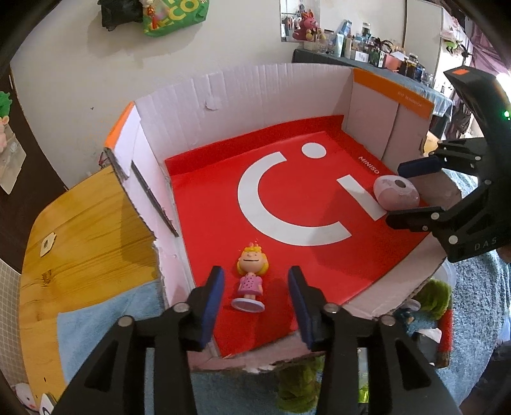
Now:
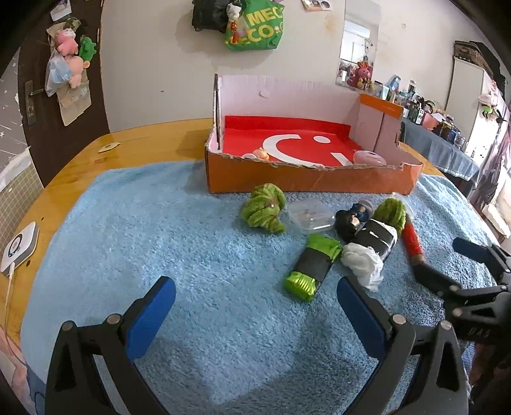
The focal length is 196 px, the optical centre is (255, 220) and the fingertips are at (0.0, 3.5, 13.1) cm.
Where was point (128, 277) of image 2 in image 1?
out of view
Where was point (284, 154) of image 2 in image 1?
[277, 217]
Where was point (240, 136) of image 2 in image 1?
[198, 186]
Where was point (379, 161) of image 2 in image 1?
[414, 198]
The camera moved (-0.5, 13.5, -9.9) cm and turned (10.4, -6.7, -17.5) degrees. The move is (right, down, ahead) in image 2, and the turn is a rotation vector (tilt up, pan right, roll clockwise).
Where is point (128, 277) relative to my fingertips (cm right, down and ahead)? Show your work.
Same point in image 1: out of view, so can't triangulate
Depth by eye ≈ 12.3 cm
Right of the camera ≈ -9.8 cm
Down from the camera ≈ 4.3 cm
From the fingertips = (right, down, depth) - fingertips = (-9.8, 4.3, 12.3) - (0.0, 3.5, 13.1) = (-9.8, 0.8, -0.8) cm
Would the fingertips close on that exact spot? no
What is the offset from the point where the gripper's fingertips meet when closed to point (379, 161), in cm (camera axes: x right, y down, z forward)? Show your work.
Same point in image 1: (414, 198)
Lens distortion: too large to triangulate
Depth by eye ≈ 22.6 cm
Right of the camera ≈ 17.4 cm
Down from the camera ≈ -8.4 cm
From the fingertips = (right, down, depth) - fingertips = (17.4, -8.4, 22.6) - (0.0, 3.5, 13.1) = (17.4, -11.9, 9.5) cm
Would the fingertips close on that exact spot? no
